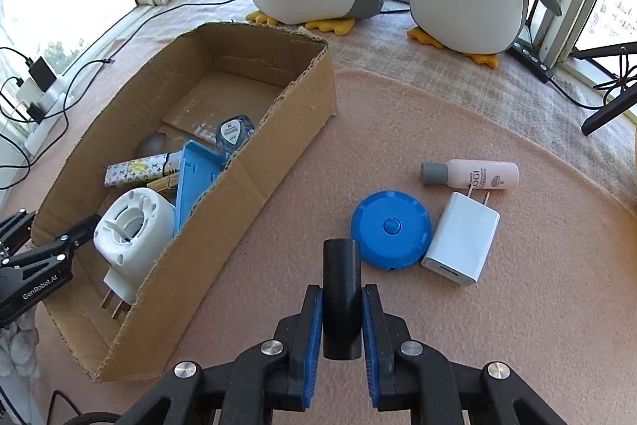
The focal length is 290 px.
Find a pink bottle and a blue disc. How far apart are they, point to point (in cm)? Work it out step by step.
Pink bottle: at (458, 173), depth ≈ 17.6 cm
Blue disc: at (392, 227), depth ≈ 16.9 cm
Difference across the image ≈ 5.9 cm
Depth difference = 17.6 − 16.9 = 0.7 cm
Distance = √(difference across the image² + depth difference²) = √(5.9² + 0.7²) = 5.9 cm
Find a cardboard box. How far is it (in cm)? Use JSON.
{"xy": [220, 71], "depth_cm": 24.9}
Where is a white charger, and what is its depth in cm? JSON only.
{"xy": [458, 250], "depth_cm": 15.3}
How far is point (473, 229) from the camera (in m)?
0.16
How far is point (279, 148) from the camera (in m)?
0.17
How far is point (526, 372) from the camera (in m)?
0.14
